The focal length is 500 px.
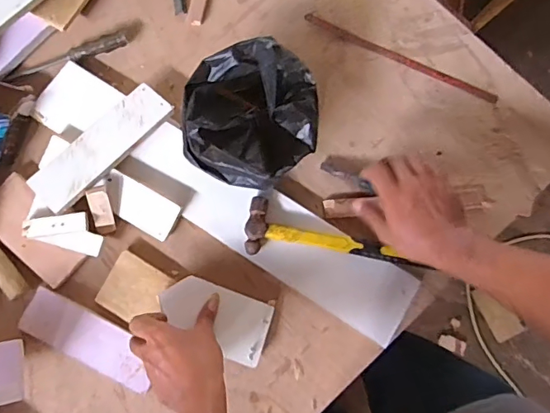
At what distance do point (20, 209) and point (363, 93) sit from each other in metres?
0.534

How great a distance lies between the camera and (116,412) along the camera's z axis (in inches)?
26.30

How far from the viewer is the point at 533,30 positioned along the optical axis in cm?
181.7

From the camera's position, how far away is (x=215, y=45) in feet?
2.495

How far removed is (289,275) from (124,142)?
0.293 meters

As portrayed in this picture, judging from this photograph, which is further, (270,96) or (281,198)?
(281,198)

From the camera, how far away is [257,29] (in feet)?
2.550

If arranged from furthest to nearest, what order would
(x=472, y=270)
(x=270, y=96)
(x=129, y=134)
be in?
(x=129, y=134), (x=270, y=96), (x=472, y=270)

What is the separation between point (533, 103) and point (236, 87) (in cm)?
44.3

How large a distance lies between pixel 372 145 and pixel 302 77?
163mm

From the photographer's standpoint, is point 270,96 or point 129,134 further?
point 129,134

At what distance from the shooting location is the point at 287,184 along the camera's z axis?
0.712 metres

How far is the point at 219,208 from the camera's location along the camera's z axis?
27.40 inches

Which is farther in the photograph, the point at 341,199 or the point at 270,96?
the point at 341,199

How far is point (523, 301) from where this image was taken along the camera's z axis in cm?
48.9

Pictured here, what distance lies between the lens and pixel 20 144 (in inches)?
27.74

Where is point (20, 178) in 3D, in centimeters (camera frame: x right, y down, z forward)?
(-36.8, -4.3, 68.5)

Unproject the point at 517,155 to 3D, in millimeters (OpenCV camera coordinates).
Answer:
(351, -79, 751)

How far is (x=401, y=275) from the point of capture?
0.686m

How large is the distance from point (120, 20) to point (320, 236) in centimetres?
47.4

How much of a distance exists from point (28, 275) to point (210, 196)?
270 mm

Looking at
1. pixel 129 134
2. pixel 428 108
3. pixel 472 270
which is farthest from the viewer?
pixel 428 108

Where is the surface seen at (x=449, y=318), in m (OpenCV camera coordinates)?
(0.494, 0.311, 1.510)
